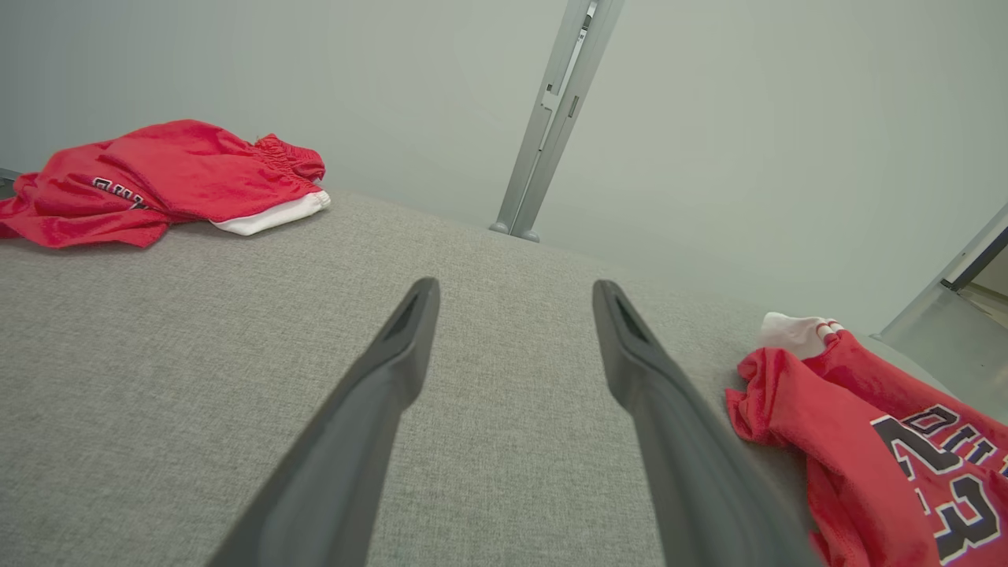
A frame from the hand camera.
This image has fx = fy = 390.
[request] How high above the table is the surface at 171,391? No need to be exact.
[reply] about 0 cm
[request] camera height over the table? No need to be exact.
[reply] about 19 cm
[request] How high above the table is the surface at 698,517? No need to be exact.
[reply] about 14 cm
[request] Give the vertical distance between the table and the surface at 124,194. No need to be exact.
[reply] about 2 cm
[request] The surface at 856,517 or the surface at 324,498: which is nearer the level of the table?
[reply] the surface at 856,517
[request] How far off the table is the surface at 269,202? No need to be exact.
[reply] about 2 cm
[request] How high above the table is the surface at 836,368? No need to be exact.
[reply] about 5 cm
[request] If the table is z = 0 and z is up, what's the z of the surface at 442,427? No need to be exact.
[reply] about 0 cm
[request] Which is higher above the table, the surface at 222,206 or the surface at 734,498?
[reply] the surface at 734,498
